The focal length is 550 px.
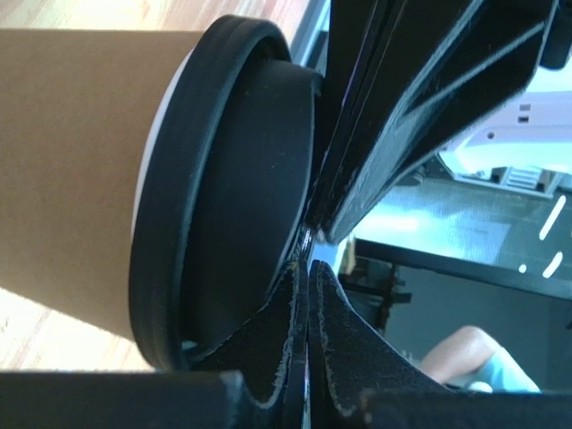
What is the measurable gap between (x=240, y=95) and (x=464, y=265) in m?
4.546

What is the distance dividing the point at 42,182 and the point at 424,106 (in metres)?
0.089

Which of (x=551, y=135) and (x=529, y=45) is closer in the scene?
(x=529, y=45)

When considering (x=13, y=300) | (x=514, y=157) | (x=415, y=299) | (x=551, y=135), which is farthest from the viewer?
(x=415, y=299)

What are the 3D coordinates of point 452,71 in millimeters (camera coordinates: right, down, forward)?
(42, -36, 134)

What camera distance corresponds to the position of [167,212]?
0.100 meters

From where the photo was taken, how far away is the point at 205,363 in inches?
3.14

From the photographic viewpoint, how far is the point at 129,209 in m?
0.103

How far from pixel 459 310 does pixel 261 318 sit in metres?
4.774

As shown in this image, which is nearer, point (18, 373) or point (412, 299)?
point (18, 373)

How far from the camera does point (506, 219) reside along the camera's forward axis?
14.500 ft

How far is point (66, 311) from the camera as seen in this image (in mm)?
128

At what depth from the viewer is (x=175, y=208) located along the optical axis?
0.100 meters

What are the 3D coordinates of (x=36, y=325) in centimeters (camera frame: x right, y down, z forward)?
(-9.8, 4.4, 22.0)

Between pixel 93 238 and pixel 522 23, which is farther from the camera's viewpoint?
pixel 522 23

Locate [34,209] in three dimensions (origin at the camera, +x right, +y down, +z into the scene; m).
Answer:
(-0.051, -0.001, 0.112)

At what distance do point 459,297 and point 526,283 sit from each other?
0.546 m

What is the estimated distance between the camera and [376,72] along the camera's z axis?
123 millimetres

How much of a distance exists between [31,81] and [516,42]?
115 millimetres

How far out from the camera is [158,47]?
11.6 cm

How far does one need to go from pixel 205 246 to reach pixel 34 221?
36 millimetres

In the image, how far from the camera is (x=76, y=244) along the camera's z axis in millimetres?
109

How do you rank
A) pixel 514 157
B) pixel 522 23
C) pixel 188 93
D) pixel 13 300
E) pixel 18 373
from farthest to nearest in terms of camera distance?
pixel 514 157, pixel 13 300, pixel 522 23, pixel 188 93, pixel 18 373
